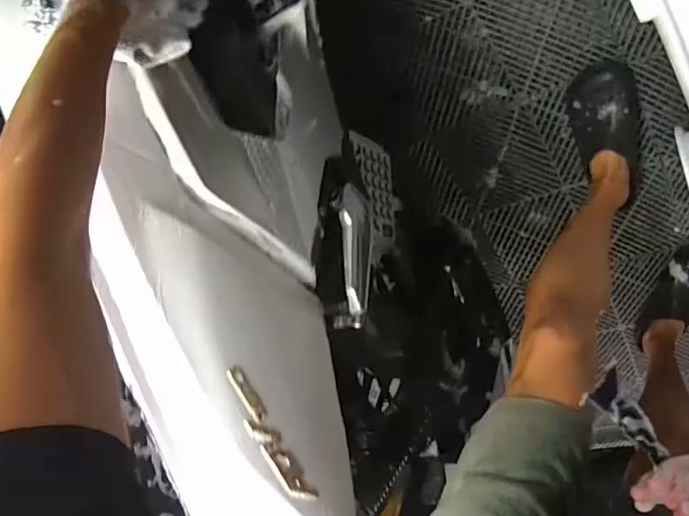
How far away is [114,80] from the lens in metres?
0.455

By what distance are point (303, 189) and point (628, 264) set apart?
0.796 metres

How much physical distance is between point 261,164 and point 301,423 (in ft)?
0.812

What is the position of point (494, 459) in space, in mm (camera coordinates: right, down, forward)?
(140, 190, 461)

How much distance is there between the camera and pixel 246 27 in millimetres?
588

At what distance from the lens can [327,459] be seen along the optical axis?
18.62 inches

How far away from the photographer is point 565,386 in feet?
1.571

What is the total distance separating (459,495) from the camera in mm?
464

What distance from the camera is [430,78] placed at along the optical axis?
91.9 cm

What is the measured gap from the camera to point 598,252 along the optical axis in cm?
69.6

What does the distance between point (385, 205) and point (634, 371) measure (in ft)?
2.774

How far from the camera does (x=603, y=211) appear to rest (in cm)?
76.9

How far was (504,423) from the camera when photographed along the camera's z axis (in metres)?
0.481

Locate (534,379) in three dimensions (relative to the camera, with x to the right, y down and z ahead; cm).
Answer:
(19.0, 12.0, 49.7)

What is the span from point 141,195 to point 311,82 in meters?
0.256

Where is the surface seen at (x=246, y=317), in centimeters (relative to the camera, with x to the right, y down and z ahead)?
(-8.8, 5.2, 46.8)
